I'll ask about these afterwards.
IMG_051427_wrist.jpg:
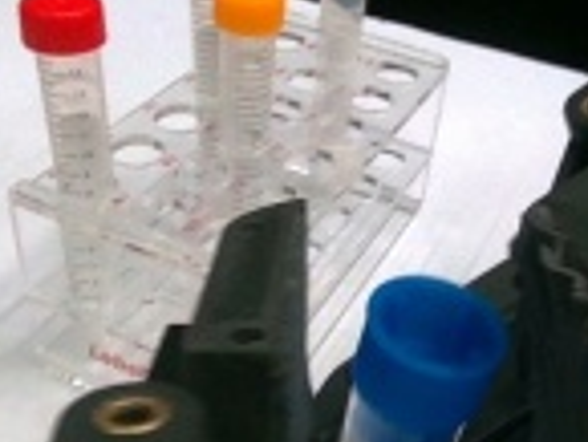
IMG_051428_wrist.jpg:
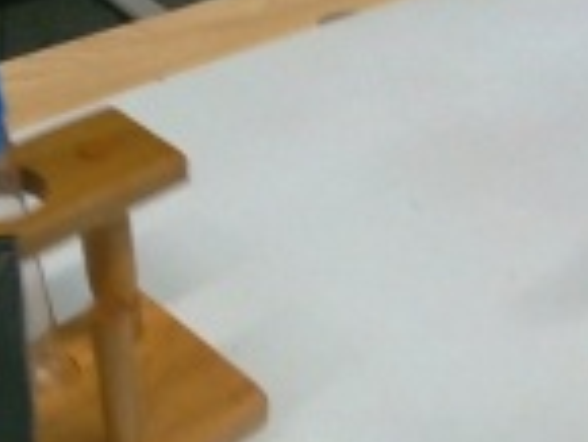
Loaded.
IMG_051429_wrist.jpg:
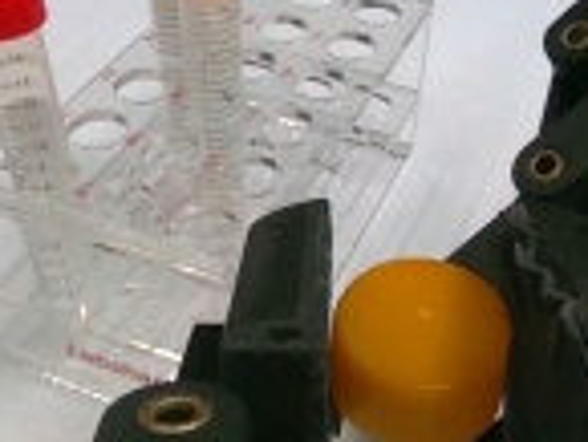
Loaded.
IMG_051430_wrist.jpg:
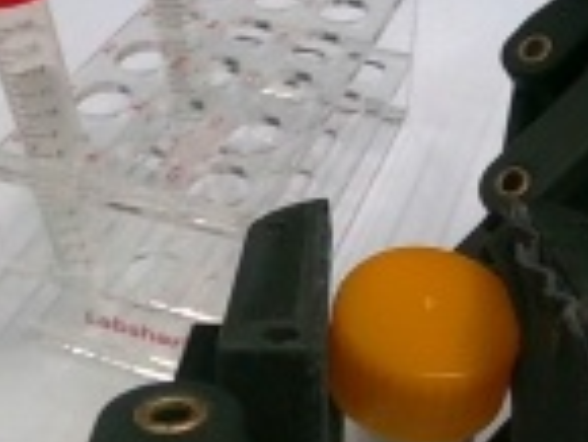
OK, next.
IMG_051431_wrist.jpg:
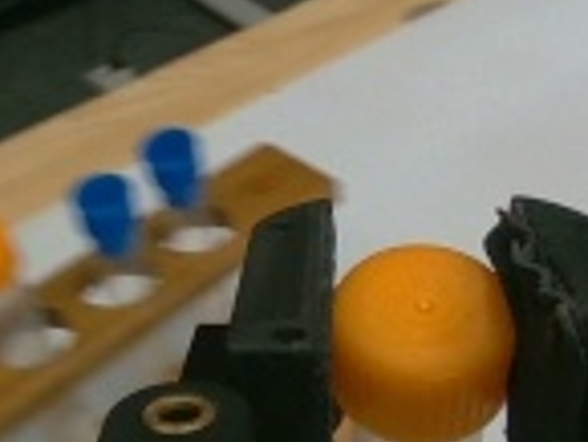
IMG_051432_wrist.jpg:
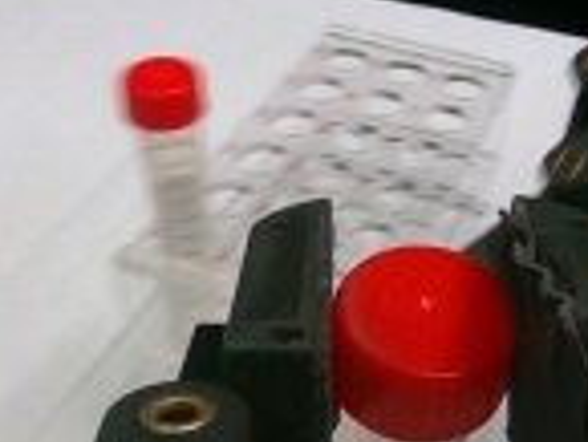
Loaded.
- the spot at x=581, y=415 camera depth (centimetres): 7.4
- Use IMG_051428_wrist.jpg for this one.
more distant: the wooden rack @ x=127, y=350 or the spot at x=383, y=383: spot at x=383, y=383
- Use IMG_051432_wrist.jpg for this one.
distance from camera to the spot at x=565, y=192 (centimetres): 15.5
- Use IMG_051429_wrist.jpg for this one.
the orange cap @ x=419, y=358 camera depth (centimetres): 8.4
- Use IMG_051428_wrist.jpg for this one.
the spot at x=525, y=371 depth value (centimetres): 29.6
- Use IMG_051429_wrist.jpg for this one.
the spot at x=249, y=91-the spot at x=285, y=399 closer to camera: spot at x=285, y=399
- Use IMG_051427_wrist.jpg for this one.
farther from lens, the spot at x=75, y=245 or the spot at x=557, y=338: spot at x=75, y=245
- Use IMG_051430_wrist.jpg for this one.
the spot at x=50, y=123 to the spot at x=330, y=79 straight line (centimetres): 8.4
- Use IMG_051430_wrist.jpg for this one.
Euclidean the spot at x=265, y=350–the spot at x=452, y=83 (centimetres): 32.6
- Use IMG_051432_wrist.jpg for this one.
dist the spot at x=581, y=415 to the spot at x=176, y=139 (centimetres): 16.9
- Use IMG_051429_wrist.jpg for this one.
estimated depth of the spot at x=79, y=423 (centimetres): 26.1
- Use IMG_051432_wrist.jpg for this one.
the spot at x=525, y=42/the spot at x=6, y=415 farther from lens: spot at x=525, y=42
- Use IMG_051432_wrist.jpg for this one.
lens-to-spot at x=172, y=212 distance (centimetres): 24.6
